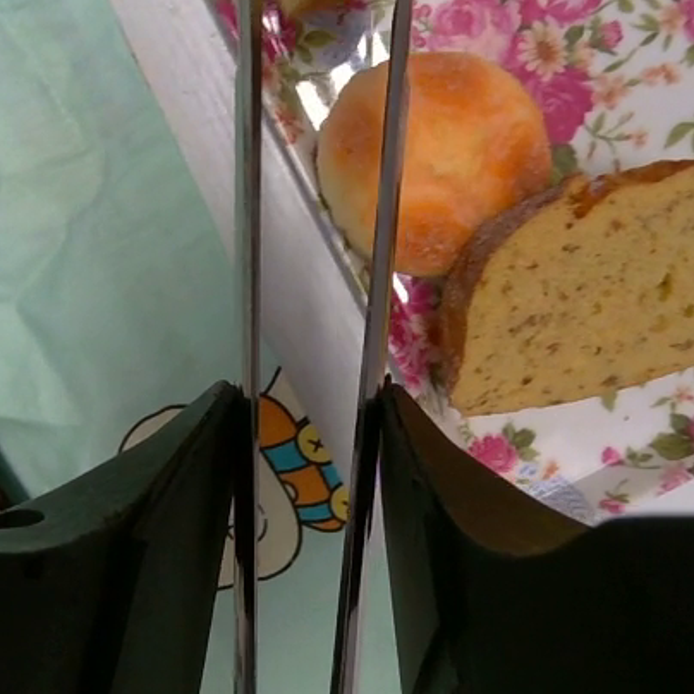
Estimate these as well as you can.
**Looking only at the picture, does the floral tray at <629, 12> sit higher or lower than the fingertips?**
Higher.

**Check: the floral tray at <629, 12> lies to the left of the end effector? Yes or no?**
No.

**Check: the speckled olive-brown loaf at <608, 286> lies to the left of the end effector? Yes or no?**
No.

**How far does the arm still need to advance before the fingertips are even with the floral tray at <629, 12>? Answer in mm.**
132 mm.

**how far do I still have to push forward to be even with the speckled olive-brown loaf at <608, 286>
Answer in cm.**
4.3 cm.

